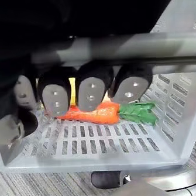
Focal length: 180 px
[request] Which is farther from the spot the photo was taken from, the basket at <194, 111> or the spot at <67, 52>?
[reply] The basket at <194, 111>.
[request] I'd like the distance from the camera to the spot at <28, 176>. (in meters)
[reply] 0.581m.
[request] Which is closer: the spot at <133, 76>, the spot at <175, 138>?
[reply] The spot at <133, 76>.
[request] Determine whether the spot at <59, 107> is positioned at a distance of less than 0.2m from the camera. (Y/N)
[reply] Y.
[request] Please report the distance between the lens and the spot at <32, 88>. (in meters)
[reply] 0.083m.
